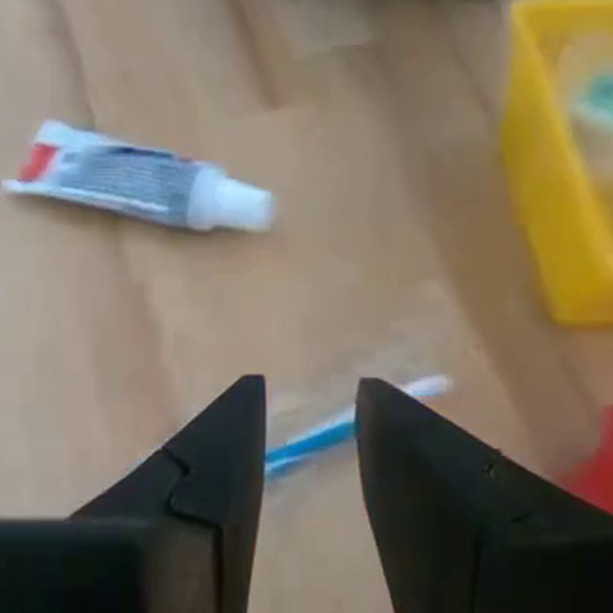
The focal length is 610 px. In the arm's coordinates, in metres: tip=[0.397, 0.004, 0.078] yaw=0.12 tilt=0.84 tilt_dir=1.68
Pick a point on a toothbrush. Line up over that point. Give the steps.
Toothbrush: pixel (327, 430)
Where the gripper would land: (297, 487)
Error right in the picture ≈ 0.010 m
Error up in the picture ≈ 0.016 m
Picture right, in the arm's axes = (cos(yaw), sin(yaw)) = (cos(0.12), sin(0.12)) = (0.993, 0.120)
Picture up, in the arm's axes = (-sin(yaw), cos(yaw)) = (-0.120, 0.993)
Move = error right × picture right + error up × picture up = 0.010 × (0.993, 0.120) + 0.016 × (-0.120, 0.993) = (0.008, 0.017) m
Target = tip + move = (0.397, 0.004) + (0.008, 0.017) = (0.405, 0.021) m
Length of the move = √(0.008² + 0.017²) = 0.019 m
Already lined up (within 0.02 m)? 0.019 < 0.02, so yes
